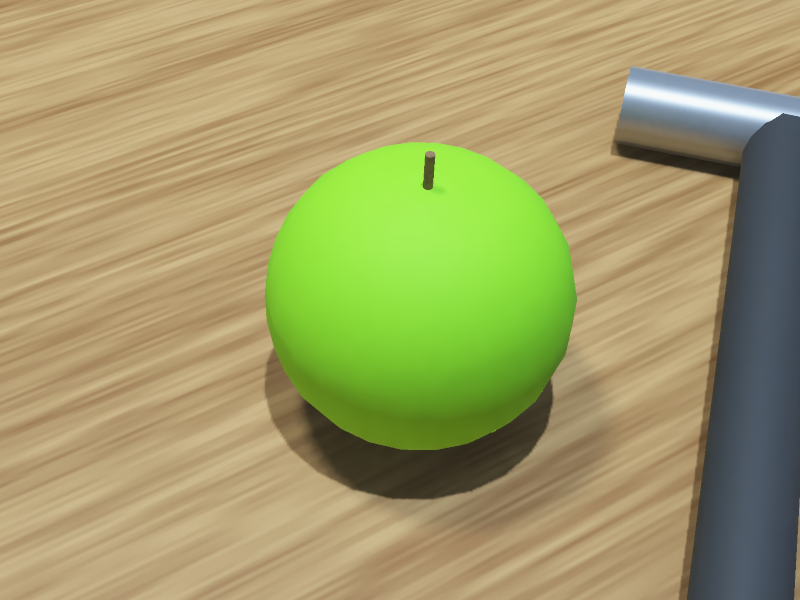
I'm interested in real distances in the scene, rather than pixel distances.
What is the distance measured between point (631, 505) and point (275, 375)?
0.107 meters

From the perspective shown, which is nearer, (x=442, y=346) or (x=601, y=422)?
(x=442, y=346)

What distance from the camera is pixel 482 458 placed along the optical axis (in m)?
0.344

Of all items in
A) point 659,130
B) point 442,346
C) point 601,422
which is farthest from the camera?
point 659,130

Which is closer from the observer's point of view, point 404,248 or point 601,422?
point 404,248

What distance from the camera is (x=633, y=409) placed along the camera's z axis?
1.174ft

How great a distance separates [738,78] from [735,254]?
0.121m

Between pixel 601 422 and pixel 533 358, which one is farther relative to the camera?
pixel 601 422

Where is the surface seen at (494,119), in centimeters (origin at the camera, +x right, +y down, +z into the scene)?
(3.4, -6.5, 45.0)

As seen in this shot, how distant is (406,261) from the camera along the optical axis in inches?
11.60

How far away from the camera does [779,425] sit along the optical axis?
323 millimetres

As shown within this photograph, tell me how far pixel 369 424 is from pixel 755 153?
17.5 centimetres

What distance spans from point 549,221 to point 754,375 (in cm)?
7.2

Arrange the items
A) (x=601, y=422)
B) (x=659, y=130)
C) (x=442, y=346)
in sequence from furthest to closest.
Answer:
(x=659, y=130)
(x=601, y=422)
(x=442, y=346)

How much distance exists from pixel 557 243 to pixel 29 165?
19.9 cm

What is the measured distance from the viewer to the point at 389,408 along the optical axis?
30.4cm

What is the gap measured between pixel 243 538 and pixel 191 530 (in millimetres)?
14

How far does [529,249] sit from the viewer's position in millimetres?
305

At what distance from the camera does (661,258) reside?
0.402 m

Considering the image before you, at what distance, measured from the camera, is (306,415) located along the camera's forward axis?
35.2cm

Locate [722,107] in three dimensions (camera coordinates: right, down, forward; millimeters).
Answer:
(108, -64, 419)

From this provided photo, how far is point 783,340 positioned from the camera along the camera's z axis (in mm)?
344

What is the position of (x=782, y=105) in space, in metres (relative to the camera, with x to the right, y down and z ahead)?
(0.128, -0.065, 0.418)
